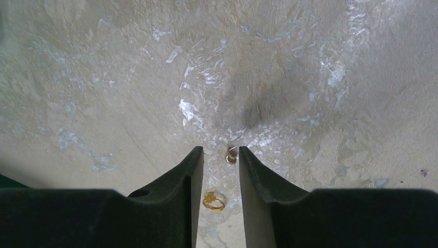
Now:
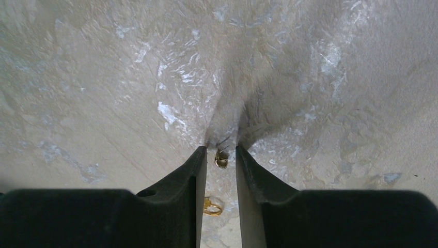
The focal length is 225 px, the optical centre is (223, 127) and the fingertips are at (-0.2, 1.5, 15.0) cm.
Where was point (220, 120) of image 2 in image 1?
[235, 120]
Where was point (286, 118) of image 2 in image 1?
[293, 122]
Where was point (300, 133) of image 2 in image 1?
[304, 137]
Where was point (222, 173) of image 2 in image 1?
[229, 169]
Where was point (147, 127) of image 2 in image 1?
[166, 121]
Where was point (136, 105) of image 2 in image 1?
[159, 101]
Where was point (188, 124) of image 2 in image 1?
[204, 122]
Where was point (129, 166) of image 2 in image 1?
[142, 157]
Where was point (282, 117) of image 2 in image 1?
[290, 121]
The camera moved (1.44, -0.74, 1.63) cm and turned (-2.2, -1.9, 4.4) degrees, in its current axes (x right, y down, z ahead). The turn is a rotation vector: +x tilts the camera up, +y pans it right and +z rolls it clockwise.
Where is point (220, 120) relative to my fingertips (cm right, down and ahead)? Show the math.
In image 1: (235, 120)
Lens distortion: small
Without the rotation = (235, 120) rotated by (2.2, 1.9, -4.4) degrees = (242, 110)
Shift in x = 242 - 220 = 22 px
Pixels from centre = 242 - 223 = 19 px
Depth = (focal length * move right - pixels from centre * move ahead) / shift = (225 * 1.44 - 19 * 1.63) / 22 = (324 - 30.97) / 22 = 293.03 / 22 = 13.3 cm
Right of the camera = (x - centre x) * depth / focal length = (220 - 223) * 13.3 / 225 = -0.2 cm
Down from the camera = (y - centre y) * depth / focal length = (120 - 127) * 13.3 / 225 = -0.4 cm
Offset = (right, down, depth) - fingertips = (-0.2, -0.4, 13.3) - (-0.2, 1.5, 15.0) = (0.0, -1.9, -1.7) cm
If I closed now, would that point be between the fingertips? no
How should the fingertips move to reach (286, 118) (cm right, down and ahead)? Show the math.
In image 1: (293, 122)
Lens distortion: small, but the point shifts too little to triangulate reliably
Depth ≈ 13.1 cm
Right of the camera = (x - centre x) * depth / focal length = (286 - 223) * 13.1 / 225 = 3.7 cm
Down from the camera = (y - centre y) * depth / focal length = (118 - 127) * 13.1 / 225 = -0.5 cm
Offset = (right, down, depth) - fingertips = (3.7, -0.5, 13.1) - (-0.2, 1.5, 15.0) = (3.9, -2.0, -1.9) cm
If I closed now, would that point be between the fingertips? no
